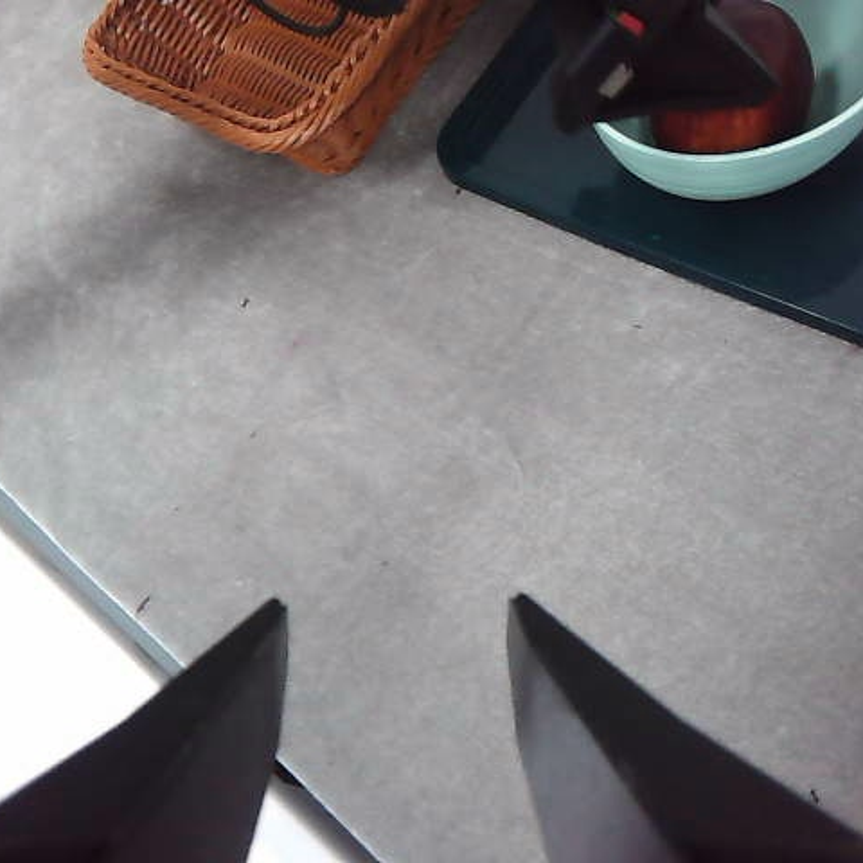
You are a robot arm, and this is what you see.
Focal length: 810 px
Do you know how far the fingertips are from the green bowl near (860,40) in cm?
30.9 centimetres
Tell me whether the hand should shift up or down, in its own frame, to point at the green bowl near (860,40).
Up
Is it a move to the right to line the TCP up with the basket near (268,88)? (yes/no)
No
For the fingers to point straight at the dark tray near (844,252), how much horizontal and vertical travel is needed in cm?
Right 17.2 centimetres; up 2.2 centimetres
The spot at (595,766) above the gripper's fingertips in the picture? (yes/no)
No
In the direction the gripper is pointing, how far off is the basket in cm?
39.5 centimetres
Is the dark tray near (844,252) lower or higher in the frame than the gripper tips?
Higher
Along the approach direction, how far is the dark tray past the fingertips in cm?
21.1 centimetres
